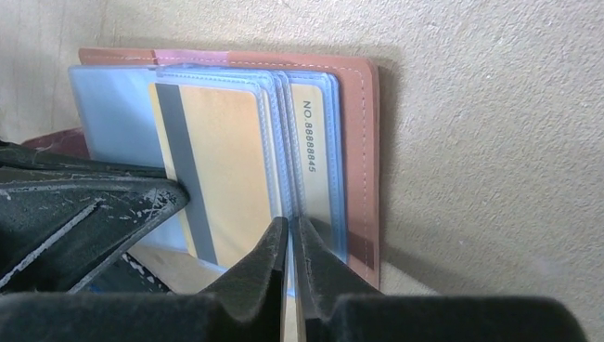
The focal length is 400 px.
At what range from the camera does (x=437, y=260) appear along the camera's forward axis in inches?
5.24

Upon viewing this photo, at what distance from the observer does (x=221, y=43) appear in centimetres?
15.4

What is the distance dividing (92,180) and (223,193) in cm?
5.3

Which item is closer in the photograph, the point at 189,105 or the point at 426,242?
the point at 426,242

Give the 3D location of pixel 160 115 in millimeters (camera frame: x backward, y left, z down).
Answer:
(-169, 60, -23)

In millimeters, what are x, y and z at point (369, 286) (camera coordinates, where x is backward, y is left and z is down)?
(-83, -14, 24)

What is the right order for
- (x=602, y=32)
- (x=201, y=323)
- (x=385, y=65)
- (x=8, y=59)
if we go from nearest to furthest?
(x=201, y=323) < (x=602, y=32) < (x=385, y=65) < (x=8, y=59)

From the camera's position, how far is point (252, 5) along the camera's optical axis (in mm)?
140

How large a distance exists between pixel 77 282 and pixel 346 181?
0.410 ft

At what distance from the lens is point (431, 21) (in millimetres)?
110

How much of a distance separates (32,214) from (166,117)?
2.61 inches

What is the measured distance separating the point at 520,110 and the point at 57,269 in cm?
18.4

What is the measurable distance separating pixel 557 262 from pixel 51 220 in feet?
0.60

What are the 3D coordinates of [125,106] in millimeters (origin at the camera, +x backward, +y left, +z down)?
(-184, 81, -29)

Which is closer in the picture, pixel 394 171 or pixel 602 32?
pixel 602 32

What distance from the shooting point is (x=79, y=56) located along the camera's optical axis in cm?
21.0

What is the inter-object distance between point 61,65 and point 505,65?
8.96 inches

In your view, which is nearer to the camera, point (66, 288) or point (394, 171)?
point (394, 171)

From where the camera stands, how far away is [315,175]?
14.1cm

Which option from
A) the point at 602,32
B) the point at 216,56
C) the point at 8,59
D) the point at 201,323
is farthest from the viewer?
the point at 8,59

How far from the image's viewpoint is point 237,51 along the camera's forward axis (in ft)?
0.49

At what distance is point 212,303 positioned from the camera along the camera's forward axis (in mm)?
33

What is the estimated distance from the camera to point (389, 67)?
0.12 metres
